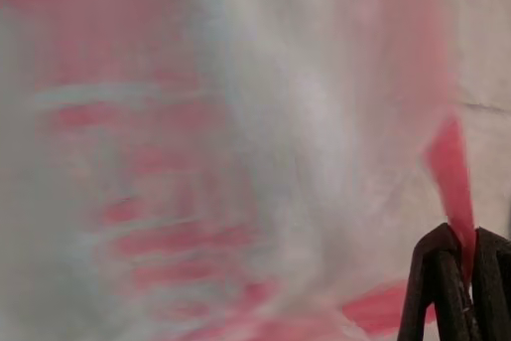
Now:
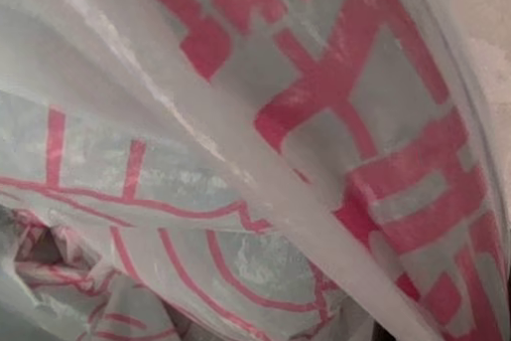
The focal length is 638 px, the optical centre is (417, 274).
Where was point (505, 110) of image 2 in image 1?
out of view
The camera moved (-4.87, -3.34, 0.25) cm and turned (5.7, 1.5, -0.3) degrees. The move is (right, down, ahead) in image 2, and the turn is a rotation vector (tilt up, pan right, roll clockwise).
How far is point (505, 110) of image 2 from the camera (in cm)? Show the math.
Match in image 1: out of view, so can't triangulate
Estimated depth ≈ 34.1 cm
